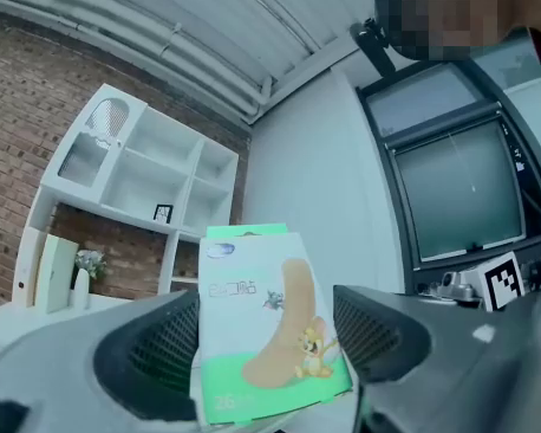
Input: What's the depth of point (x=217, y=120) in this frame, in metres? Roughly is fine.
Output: Depth: 1.60 m.
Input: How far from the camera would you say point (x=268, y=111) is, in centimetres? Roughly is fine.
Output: Around 183 cm.
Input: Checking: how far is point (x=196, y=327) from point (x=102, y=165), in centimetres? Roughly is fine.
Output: The distance is about 96 cm.
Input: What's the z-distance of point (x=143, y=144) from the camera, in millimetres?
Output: 990 mm, roughly.
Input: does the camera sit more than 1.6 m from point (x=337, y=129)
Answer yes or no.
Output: no
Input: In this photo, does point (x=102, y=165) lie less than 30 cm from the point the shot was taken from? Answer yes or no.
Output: no
